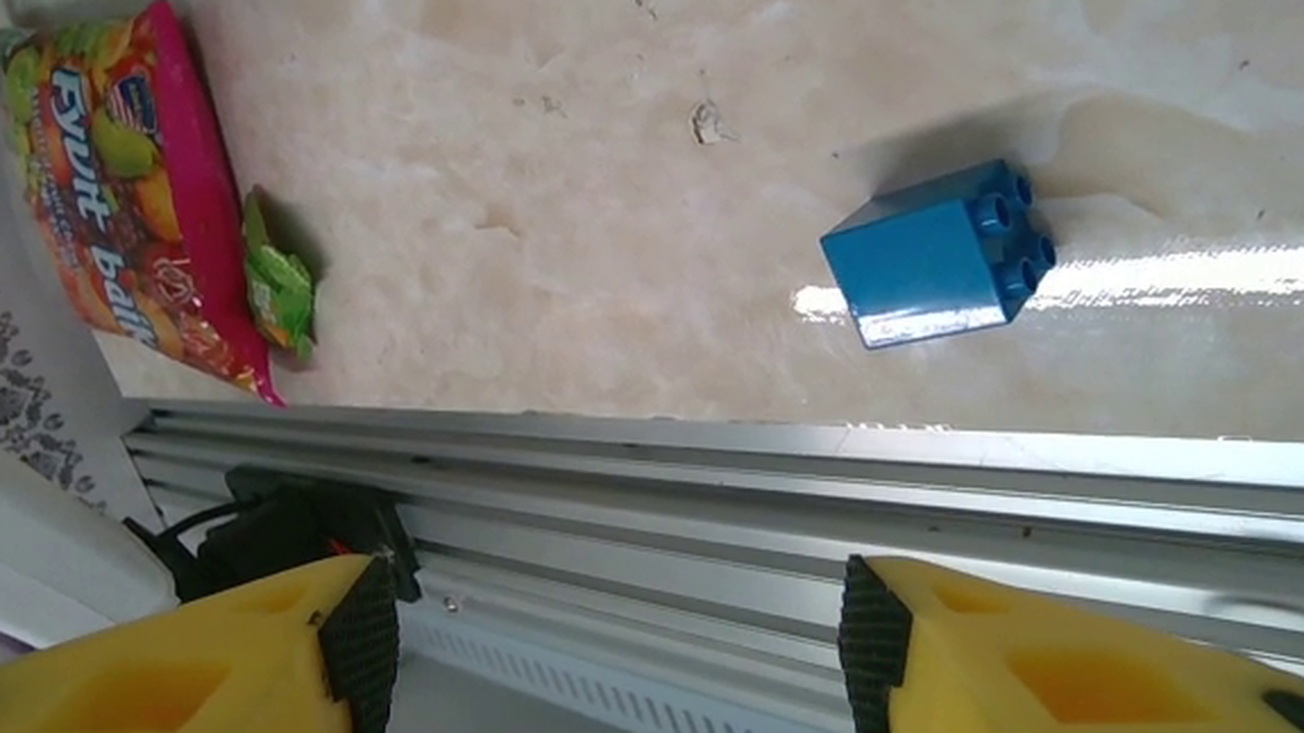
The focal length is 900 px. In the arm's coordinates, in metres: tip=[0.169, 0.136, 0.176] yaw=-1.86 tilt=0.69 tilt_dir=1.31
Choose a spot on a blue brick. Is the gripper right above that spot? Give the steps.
Blue brick: at (940, 257)
Going straight down, the gripper lands at: (1065, 159)
Error right in the image ≈ -0.015 m
Error up in the image ≈ -0.018 m
Image right, in the arm's axes = (cos(yaw), sin(yaw)) = (cos(-1.86), sin(-1.86)) = (-0.285, -0.958)
Image up, in the arm's axes = (-sin(yaw), cos(yaw)) = (0.958, -0.285)
Move = error right × image right + error up × image up = -0.015 × (-0.285, -0.958) + (-0.018) × (0.958, -0.285) = (-0.013, 0.019) m
New position = tip + move = (0.169, 0.136) + (-0.013, 0.019) = (0.156, 0.155) m
Distance to move = √((-0.013)² + 0.019²) = 0.023 m
Lined up (within 0.02 m)? 0.023 ≥ 0.02, so no
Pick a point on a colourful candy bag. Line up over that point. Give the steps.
Colourful candy bag: at (103, 103)
Going straight down, the gripper lands at: (1065, 159)
Error right in the image ≈ -0.429 m
Error up in the image ≈ -0.056 m (measured parallel to the ground, though from here the point appears above the landing spot)
Image right, in the arm's axes = (cos(yaw), sin(yaw)) = (cos(-1.86), sin(-1.86)) = (-0.285, -0.958)
Image up, in the arm's axes = (-sin(yaw), cos(yaw)) = (0.958, -0.285)
Move = error right × image right + error up × image up = -0.429 × (-0.285, -0.958) + (-0.056) × (0.958, -0.285) = (0.069, 0.427) m
New position = tip + move = (0.169, 0.136) + (0.069, 0.427) = (0.238, 0.563) m
Distance to move = √(0.069² + 0.427²) = 0.433 m
Lined up to begin with (within 0.02 m)? 0.433 ≥ 0.02, so no
